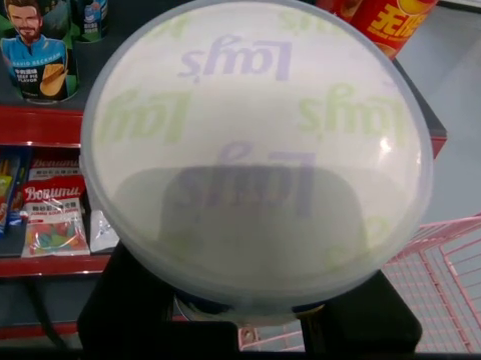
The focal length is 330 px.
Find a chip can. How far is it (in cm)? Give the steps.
Position in the image: (30, 21)
Endpoints: (2, 53), (71, 45)
Size in the image = sqrt((71 - 2)^2 + (53 - 45)^2) = 69 px
Physical size ≈ 5.8 cm
Depth = focal length * physical size / size in the image = 330 * 5.8 / 69 = 27.7 cm
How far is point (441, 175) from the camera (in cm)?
176.4
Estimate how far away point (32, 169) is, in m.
0.73
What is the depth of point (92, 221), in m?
0.69
